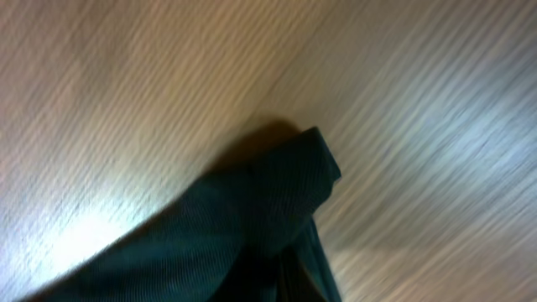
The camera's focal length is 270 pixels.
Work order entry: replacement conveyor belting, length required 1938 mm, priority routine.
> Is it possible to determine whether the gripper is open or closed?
No, the gripper cannot be made out clearly enough to determine whether it is open or closed.
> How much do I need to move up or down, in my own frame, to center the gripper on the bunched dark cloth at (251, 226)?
0.007 meters up.
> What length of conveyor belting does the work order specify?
The work order specifies a length of 1938 mm.
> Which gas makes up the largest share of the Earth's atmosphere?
Nitrogen makes up the largest share of the Earth's atmosphere.
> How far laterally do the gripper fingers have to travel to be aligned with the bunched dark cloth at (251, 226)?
0.005 meters to the left.
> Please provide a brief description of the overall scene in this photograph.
The photograph is a blurred close-up of a brownish surface with a streaked, wood-like appearance and patches of reflected light. A dark, bluish-green piece of what appears to be fabric extends in from the lower part of the frame. A very dark shape is visible at the bottom edge.
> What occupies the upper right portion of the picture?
The upper right portion shows a brownish, streaked surface that resembles wood and reflects some light.
